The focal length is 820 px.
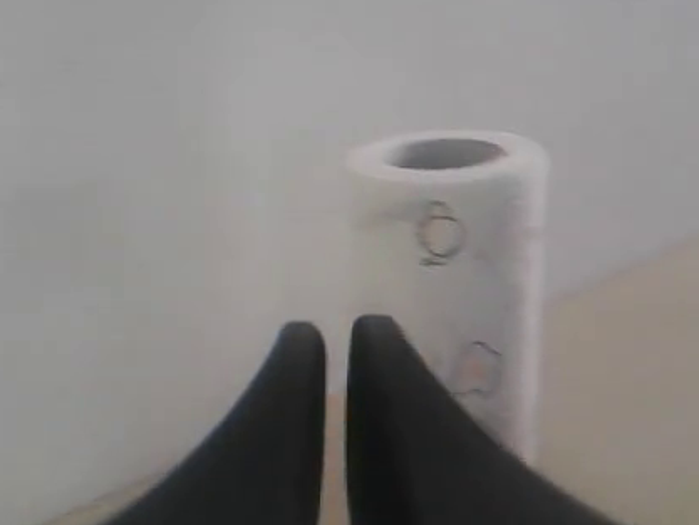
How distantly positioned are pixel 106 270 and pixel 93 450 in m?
0.11

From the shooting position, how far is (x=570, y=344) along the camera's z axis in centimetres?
63.9

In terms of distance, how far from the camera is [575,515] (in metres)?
0.07

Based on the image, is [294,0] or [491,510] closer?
[491,510]

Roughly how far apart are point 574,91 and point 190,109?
1.067 feet

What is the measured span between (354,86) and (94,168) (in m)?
0.18

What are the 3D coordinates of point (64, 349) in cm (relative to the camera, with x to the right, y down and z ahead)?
(-16.1, 4.9, 47.0)

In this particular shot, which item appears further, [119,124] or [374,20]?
[374,20]

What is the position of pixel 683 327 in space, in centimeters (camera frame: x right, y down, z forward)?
(25.6, 4.9, 64.9)

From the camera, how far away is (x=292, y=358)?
0.10 metres

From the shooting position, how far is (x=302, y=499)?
7.3 centimetres

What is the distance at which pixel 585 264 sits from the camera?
0.71m

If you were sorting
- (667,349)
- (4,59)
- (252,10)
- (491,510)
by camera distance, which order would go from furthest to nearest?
1. (667,349)
2. (252,10)
3. (4,59)
4. (491,510)

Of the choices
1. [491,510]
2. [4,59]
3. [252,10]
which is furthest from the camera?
[252,10]

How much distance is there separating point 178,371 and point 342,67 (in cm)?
21.9

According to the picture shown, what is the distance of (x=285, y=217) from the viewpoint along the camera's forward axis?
533 mm

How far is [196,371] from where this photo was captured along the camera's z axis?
20.65 inches

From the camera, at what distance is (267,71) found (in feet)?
1.64

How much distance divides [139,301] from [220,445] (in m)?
0.42

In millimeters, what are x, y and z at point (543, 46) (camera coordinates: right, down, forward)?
(148, -164, 619)

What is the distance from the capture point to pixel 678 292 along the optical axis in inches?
27.72

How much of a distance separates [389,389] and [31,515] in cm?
45.3

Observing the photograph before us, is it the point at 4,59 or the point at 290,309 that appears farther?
the point at 290,309
